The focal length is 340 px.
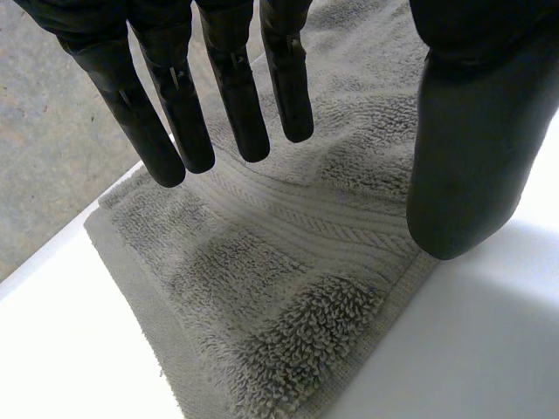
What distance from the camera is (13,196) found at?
0.538 meters

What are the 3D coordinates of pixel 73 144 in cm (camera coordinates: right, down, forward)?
(-34.1, -11.2, 56.2)

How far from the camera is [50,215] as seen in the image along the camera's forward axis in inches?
22.30

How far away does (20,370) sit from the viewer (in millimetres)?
298

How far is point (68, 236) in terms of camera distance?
0.529 m

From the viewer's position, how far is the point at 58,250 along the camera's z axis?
513 millimetres

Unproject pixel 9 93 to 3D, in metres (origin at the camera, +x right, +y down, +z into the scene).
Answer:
(-0.406, -0.178, 0.509)

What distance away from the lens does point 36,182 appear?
54.8 cm

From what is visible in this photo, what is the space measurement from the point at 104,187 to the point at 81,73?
0.613 ft

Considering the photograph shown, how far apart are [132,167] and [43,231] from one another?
0.179 m

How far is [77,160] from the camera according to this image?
0.569 meters

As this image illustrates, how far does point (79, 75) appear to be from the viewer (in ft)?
1.792

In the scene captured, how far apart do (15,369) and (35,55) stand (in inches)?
17.87

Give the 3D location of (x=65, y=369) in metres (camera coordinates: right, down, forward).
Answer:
(-0.168, 0.123, 0.266)

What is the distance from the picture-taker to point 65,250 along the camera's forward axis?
1.495ft

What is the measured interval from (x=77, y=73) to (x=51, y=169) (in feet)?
0.526
